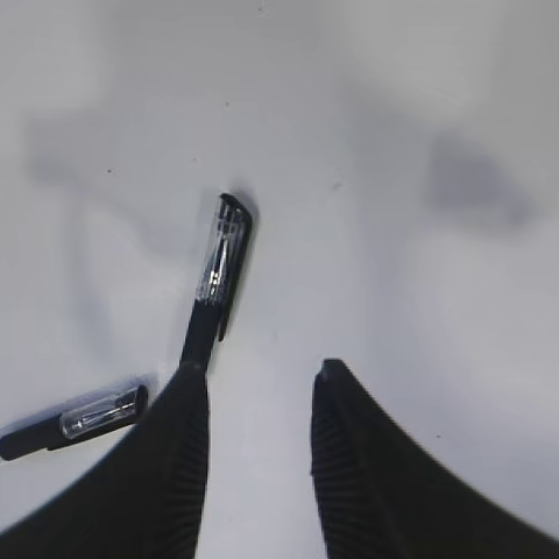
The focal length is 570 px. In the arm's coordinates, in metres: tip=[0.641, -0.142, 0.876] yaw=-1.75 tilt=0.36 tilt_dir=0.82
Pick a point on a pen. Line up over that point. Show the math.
Pen: pixel (231, 226)
Going straight down, the gripper lands at: (318, 282)
Gap right in the image: about -0.030 m
Gap up in the image: about 0.018 m
Image right, in the arm's axes = (cos(yaw), sin(yaw)) = (cos(-1.75), sin(-1.75)) = (-0.178, -0.984)
Image up, in the arm's axes = (-sin(yaw), cos(yaw)) = (0.984, -0.178)
Move = gap right * image right + gap up * image up = -0.030 * (-0.178, -0.984) + 0.018 * (0.984, -0.178) = (0.023, 0.026) m
Target = tip + move = (0.641, -0.142) + (0.023, 0.026) = (0.664, -0.116) m
Length of the move = sqrt(0.023^2 + 0.026^2) = 0.035 m
Lined up before moving (within 0.02 m)? 0.035 >= 0.02, so no
